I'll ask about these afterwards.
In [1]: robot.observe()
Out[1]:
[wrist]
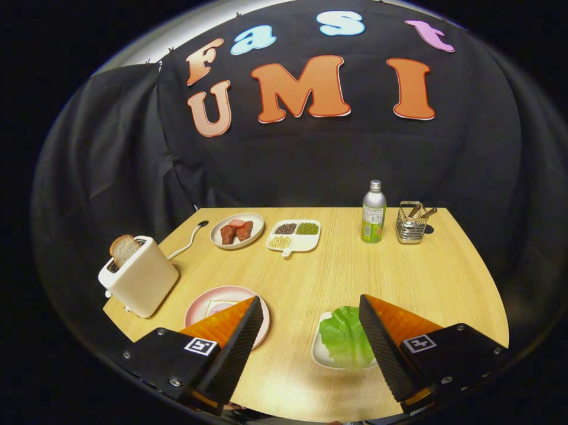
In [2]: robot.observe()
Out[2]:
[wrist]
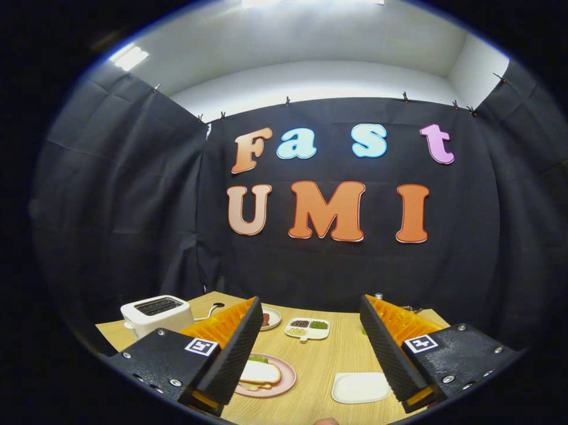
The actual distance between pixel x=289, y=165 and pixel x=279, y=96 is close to 92.5 cm.
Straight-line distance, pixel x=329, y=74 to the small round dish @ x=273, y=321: 224.0 cm.
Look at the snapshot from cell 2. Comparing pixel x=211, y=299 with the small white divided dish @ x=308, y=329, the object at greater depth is pixel x=211, y=299.
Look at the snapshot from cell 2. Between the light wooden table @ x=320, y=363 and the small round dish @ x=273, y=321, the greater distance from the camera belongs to the small round dish.
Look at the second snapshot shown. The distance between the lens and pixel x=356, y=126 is 101.7 cm.
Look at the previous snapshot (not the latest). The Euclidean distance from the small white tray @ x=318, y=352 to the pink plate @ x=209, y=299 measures 28.9 cm.
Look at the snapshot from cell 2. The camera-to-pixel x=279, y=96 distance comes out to 142.8 cm.
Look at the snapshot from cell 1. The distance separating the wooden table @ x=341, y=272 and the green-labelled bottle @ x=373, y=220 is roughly 17.5 cm.
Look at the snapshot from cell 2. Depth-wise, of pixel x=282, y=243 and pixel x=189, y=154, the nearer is pixel x=282, y=243.
